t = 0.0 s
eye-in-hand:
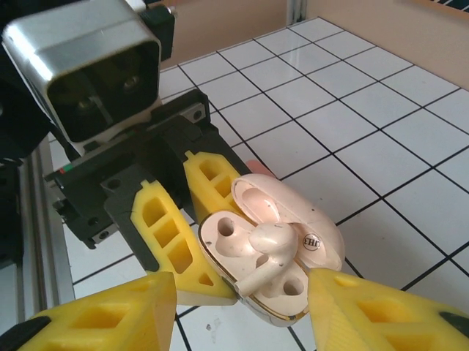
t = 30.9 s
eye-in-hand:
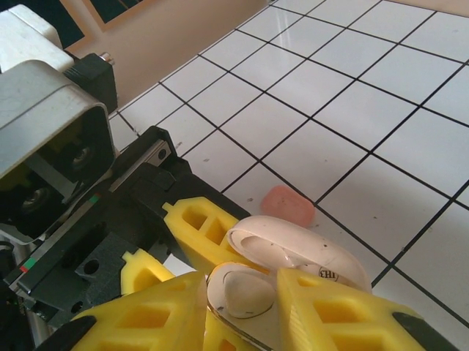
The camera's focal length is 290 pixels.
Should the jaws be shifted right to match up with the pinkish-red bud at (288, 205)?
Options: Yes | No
Yes
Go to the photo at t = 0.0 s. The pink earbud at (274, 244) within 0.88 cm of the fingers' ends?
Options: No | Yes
No
